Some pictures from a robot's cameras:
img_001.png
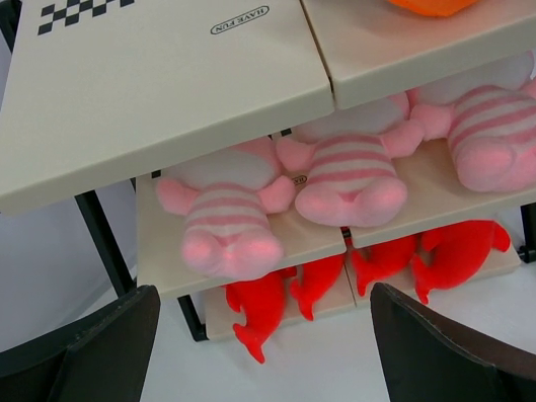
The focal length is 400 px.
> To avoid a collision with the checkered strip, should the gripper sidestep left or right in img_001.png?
right
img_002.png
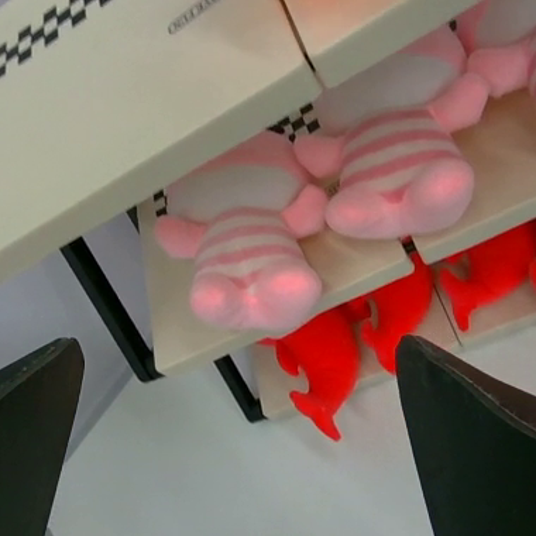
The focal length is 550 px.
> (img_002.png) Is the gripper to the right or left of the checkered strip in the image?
right
